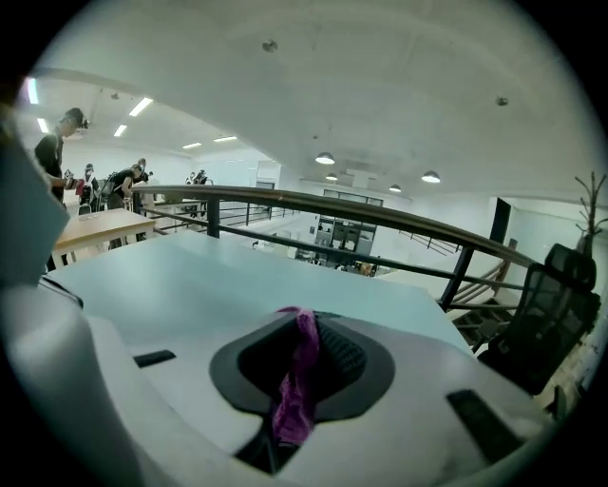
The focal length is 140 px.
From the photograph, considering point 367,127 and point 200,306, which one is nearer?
point 200,306

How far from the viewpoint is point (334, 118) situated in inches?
112.22

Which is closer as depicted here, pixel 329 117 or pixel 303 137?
pixel 329 117

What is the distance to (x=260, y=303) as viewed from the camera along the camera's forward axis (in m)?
0.32

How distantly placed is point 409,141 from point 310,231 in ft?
17.84

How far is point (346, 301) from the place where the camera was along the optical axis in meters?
0.38

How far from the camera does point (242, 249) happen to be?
1.938ft

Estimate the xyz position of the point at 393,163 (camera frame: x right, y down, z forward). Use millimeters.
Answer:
(2986, -2602, 4051)

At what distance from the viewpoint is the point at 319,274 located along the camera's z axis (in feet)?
1.64

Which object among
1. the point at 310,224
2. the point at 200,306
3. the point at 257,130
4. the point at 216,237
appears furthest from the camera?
the point at 310,224

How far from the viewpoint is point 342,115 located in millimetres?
2696

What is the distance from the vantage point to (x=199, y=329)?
20.8 centimetres

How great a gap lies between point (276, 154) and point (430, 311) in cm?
448.9

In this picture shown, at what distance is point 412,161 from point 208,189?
525.0 centimetres

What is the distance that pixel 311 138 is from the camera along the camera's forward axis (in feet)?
12.49

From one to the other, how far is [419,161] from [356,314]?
517.9cm

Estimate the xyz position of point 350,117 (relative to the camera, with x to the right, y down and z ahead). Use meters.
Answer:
(1.058, -2.906, 2.698)

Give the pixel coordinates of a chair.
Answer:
(556,305)

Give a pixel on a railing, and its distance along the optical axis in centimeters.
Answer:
(379, 211), 53.7 centimeters
